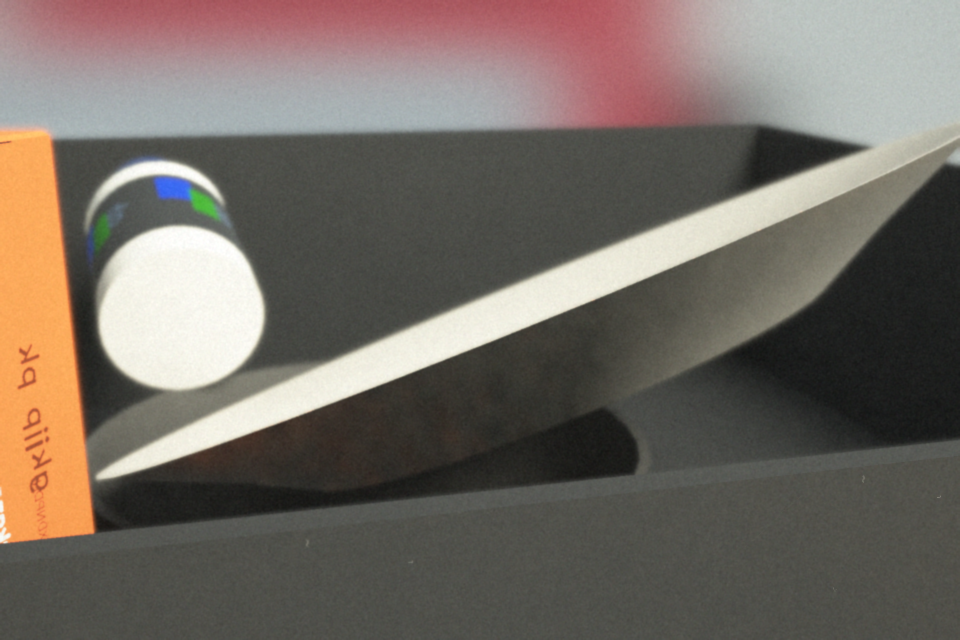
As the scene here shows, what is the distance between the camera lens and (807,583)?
0.160 m

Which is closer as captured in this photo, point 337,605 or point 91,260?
point 337,605

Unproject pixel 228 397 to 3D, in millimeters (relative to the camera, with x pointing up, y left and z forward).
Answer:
(-25, 82, 394)

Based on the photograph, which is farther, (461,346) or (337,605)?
(461,346)

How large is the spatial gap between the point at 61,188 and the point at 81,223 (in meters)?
0.016

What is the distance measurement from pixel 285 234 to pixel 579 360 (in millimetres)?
326

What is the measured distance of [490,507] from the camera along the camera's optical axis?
0.144 m

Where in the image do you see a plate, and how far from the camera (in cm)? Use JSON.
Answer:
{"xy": [559, 346], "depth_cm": 21.2}

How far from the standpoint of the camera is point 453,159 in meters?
0.540

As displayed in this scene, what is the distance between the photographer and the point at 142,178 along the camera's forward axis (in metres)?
0.407

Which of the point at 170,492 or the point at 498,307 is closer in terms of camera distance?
the point at 170,492

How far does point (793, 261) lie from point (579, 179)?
1.097 ft

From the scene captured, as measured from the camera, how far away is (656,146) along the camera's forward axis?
0.567 metres

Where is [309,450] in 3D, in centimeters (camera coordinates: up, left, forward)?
(-2.5, 3.3, 23.4)

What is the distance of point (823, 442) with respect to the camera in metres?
0.494

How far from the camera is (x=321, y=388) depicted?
0.391m

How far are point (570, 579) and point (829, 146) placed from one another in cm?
41.3

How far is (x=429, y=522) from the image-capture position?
0.142m
